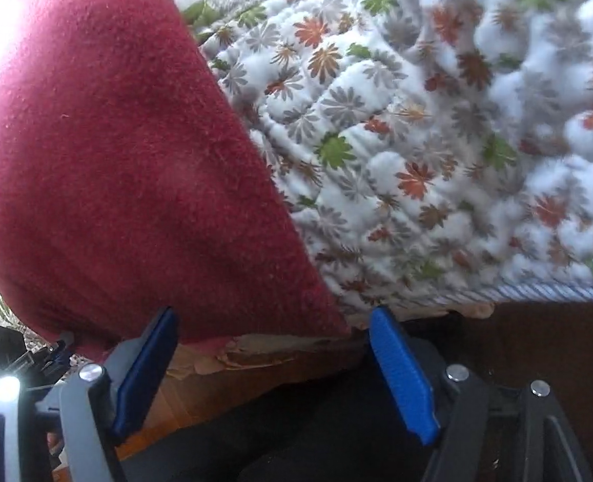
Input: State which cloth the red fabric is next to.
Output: The red fabric is next to the white patterned quilted cloth.
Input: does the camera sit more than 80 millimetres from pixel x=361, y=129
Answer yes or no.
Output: Yes
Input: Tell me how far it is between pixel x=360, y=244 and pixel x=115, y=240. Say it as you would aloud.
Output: One hundred thirty-five millimetres
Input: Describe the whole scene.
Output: A plain red cloth and a white quilted cloth with a pattern of leaves or flowers in red, brown, green and grey fill most of the view. Below them are a brown wooden surface and some dark material. Two gripper jaws with blue pads reach in from the bottom of the picture.
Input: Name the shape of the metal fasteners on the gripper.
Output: Round
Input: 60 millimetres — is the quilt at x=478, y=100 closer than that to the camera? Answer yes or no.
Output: No
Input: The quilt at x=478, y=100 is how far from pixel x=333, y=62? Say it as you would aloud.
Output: Sixty millimetres
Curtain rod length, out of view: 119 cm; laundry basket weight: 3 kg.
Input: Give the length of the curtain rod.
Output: 119 cm
